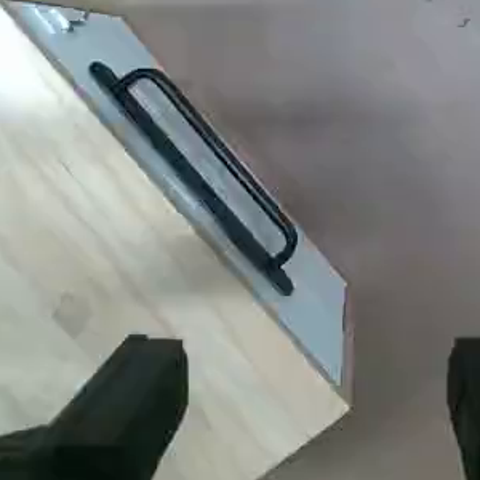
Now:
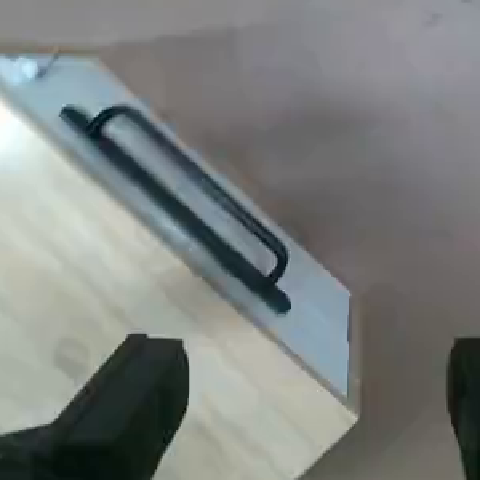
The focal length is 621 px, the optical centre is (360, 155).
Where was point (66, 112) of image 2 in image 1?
[94, 68]
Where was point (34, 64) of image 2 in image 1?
[66, 16]
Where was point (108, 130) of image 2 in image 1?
[133, 91]
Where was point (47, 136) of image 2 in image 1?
[74, 90]
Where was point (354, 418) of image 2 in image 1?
[346, 407]
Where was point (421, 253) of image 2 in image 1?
[421, 253]
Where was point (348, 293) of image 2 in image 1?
[344, 284]
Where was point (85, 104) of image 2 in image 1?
[112, 63]
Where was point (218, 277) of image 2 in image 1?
[227, 251]
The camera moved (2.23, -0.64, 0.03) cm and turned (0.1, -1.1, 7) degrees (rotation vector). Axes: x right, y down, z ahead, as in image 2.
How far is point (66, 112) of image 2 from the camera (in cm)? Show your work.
Match in image 1: (94, 68)
Lens distortion: small
With the camera's turn undone = (94, 68) rotated by (-0.1, 1.1, -7) degrees = (100, 102)
Parallax in x = 100 - 66 = 34 px
Pixels from centre = 100 - 360 = -260 px
Depth = (focal length * move right - pixels from centre * move ahead) / parallax = (621 * 2.23 - (-260) * 0.03) / 34 = (1384.83 - (-7.8)) / 34 = 1392.63 / 34 = 41.0 cm
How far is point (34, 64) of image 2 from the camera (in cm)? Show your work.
Match in image 1: (66, 16)
Lens distortion: small
With the camera's turn undone = (66, 16) rotated by (-0.1, 1.1, -7) degrees = (66, 54)
Parallax in x = 66 - 34 = 32 px
Pixels from centre = 66 - 360 = -294 px
Depth = (focal length * move right - pixels from centre * move ahead) / parallax = (621 * 2.23 - (-294) * 0.03) / 32 = (1384.83 - (-8.82)) / 32 = 1393.65 / 32 = 43.6 cm
